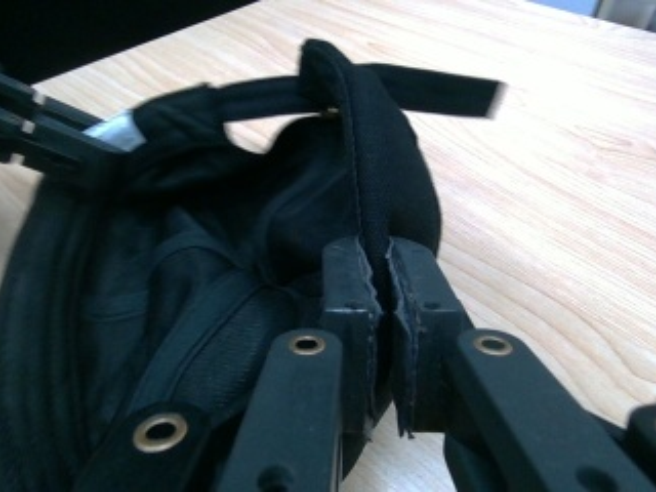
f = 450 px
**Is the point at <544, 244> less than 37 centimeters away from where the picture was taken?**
Yes

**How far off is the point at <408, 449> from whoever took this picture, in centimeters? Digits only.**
16.4

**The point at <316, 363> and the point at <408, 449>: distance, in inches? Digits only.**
4.6

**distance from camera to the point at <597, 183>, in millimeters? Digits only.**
259

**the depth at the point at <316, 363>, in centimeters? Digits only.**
6.7

